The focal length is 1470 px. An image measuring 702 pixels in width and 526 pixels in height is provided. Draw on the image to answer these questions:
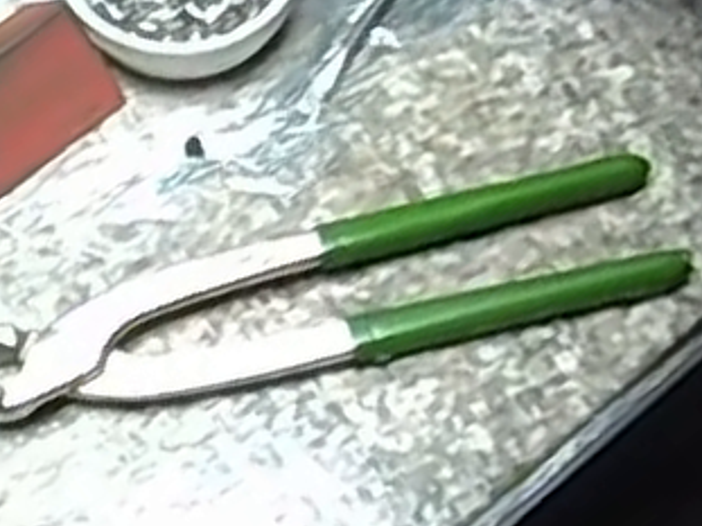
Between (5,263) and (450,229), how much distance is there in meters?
0.129

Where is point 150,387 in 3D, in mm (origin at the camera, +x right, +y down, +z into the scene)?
(-55, 34, 399)

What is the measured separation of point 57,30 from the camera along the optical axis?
0.431m

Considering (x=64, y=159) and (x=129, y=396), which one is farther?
(x=64, y=159)

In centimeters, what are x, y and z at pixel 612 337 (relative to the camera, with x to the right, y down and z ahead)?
(7.3, 2.1, 41.8)

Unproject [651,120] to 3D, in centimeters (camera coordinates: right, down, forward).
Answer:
(9.1, -4.3, 45.2)

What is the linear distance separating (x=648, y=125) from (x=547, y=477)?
0.381 feet

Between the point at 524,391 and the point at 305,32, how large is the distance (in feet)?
0.440

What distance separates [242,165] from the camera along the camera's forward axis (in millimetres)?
437

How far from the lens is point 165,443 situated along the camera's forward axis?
39.7 cm

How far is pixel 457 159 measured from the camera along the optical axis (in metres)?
0.443

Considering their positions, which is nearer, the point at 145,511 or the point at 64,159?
the point at 145,511

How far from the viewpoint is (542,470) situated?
405mm

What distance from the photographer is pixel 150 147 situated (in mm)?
440

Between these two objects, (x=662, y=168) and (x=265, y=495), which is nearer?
(x=265, y=495)

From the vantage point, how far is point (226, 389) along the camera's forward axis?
403 mm

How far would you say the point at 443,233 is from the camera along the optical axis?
427 millimetres

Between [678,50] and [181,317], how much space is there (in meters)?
0.178

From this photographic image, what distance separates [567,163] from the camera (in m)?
0.444

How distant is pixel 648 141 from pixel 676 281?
0.051m

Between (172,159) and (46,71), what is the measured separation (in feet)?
0.150
